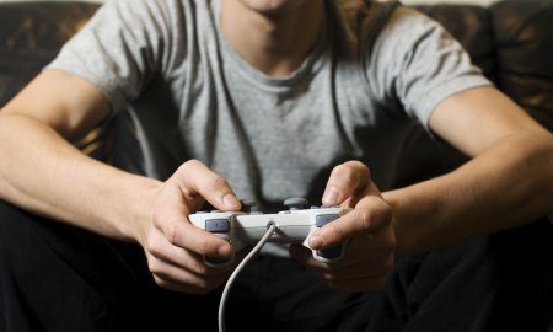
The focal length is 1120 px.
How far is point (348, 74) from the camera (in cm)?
158.1
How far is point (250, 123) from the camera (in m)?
1.586
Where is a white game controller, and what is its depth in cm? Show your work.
Location: (261, 221)
Edges: (192, 223), (349, 210)
Span in the image = √((349 − 192)² + (223 − 210)²) = 158 px
Real span ≈ 15.0 cm
Depth = focal length × real span ÷ span in the image = 1120 × 15.0 ÷ 158 = 106.3 cm
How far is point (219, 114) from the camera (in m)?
1.585
